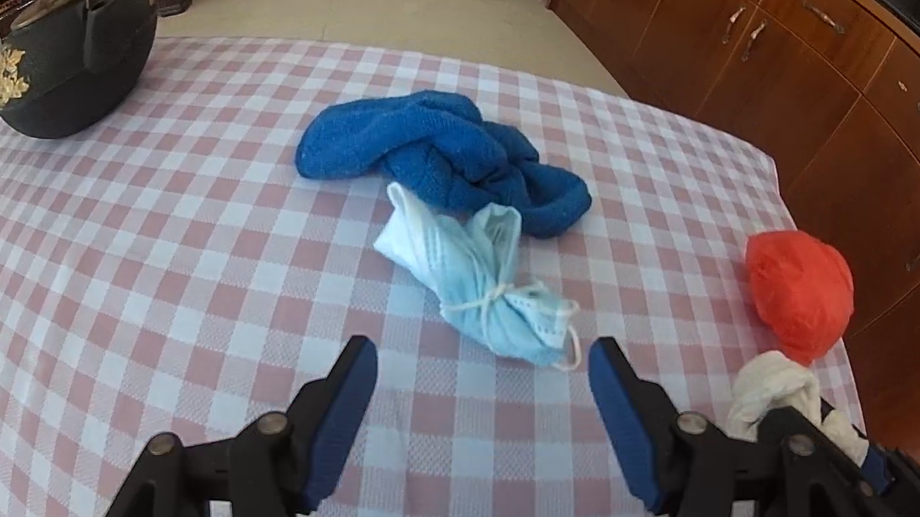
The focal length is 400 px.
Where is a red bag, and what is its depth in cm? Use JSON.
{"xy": [800, 277], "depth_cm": 14.9}
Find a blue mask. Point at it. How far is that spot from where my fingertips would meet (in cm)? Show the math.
Where the fingertips would meet: pixel (477, 344), depth ≈ 13.1 cm
Blue mask: pixel (465, 262), depth ≈ 13.2 cm
Ahead = object depth - fingertip depth = 13.2 - 13.1 = 0.1 cm
Right of the fingertips ≈ -0.4 cm
Down from the fingertips ≈ -2.7 cm
Straight-line distance = √(ahead² + right² + down²) = √(0.1² + (-0.4)² + (-2.7)²) = 2.7 cm
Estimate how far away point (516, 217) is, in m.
0.161
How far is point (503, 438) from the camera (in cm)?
12.8
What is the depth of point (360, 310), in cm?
14.8
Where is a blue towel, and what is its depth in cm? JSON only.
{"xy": [458, 160], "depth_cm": 16.6}
